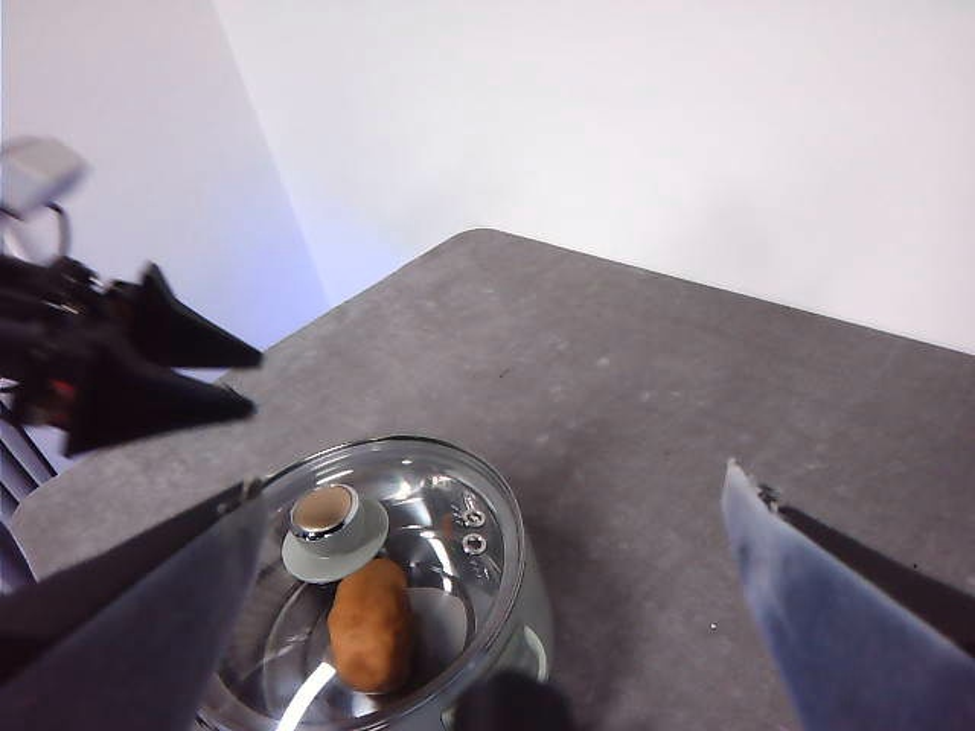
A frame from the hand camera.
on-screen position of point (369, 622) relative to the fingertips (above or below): Below
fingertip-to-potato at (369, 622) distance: 37cm
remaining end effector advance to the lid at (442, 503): 35cm
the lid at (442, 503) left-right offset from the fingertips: Left: 4cm
